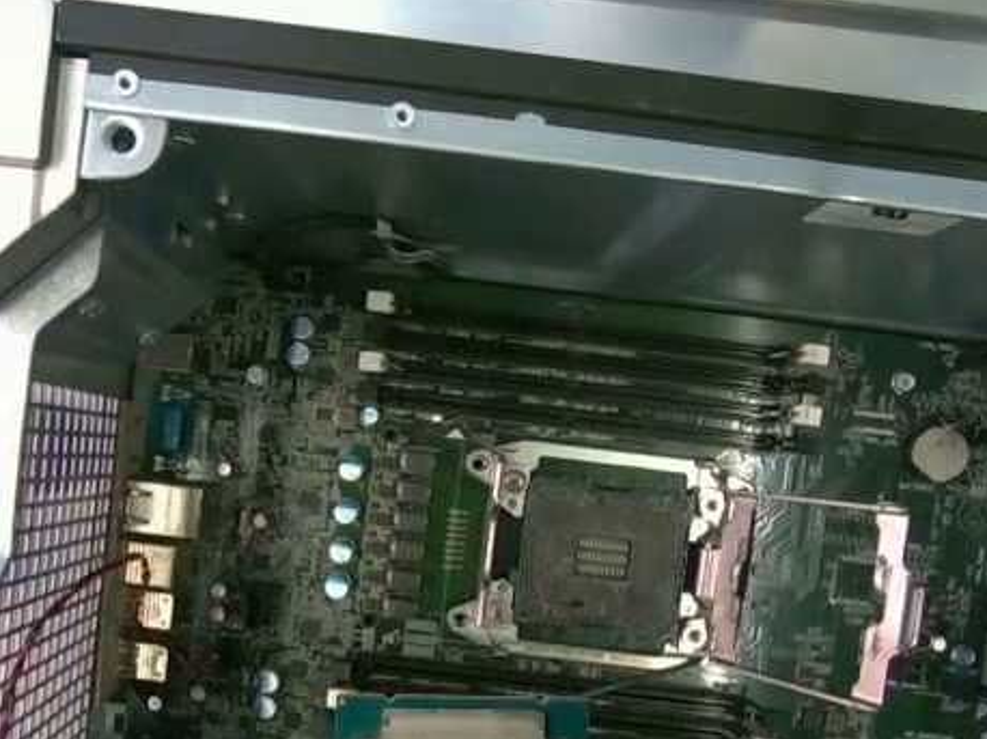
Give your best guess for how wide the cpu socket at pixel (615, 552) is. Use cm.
Close to 9.0 cm.
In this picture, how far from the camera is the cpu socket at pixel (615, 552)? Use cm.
30.4 cm or so.
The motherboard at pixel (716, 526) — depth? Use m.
Its depth is about 0.300 m.
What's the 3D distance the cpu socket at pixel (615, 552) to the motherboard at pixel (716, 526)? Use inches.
Approximately 1.4 in.
